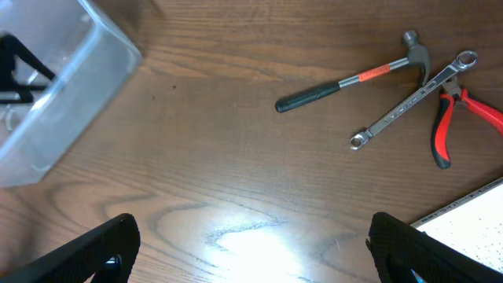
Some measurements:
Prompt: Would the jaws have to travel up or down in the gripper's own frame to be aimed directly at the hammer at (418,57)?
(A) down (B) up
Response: B

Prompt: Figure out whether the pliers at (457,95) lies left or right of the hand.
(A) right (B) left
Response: A

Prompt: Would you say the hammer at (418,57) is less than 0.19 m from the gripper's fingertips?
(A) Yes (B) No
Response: B

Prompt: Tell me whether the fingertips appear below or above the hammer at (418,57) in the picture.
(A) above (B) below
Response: B

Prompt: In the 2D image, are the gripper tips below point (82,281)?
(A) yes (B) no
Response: B

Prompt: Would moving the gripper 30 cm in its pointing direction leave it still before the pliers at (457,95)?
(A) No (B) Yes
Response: A

